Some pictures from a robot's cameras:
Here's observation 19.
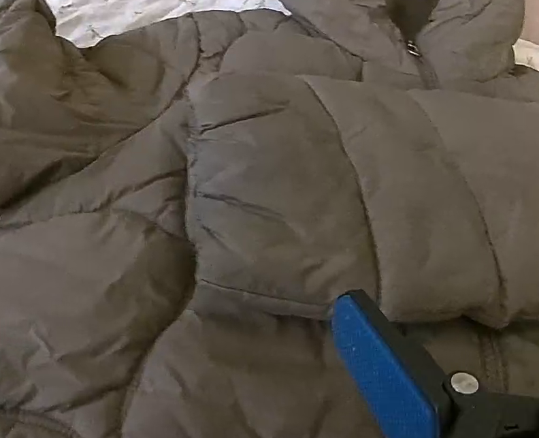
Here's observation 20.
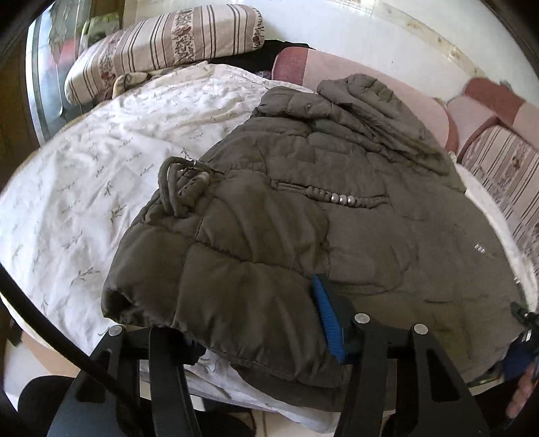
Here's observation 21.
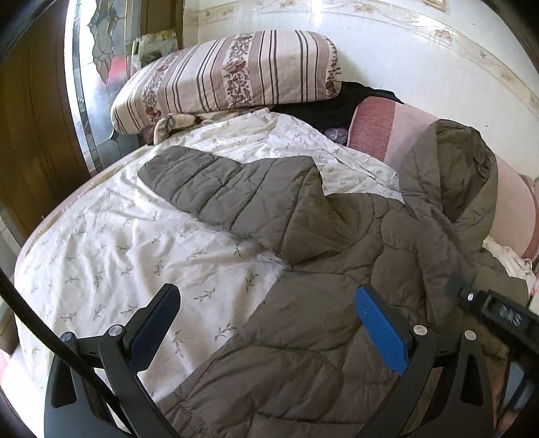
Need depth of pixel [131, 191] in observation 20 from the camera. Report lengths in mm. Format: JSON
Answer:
{"estimate_mm": 176}
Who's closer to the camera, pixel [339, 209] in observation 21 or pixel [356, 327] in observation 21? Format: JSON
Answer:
{"estimate": "pixel [356, 327] in observation 21"}
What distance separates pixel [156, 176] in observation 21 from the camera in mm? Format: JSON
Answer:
{"estimate_mm": 358}
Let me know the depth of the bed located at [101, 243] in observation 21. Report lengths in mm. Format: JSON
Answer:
{"estimate_mm": 247}
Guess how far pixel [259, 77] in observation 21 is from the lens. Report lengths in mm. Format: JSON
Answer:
{"estimate_mm": 431}
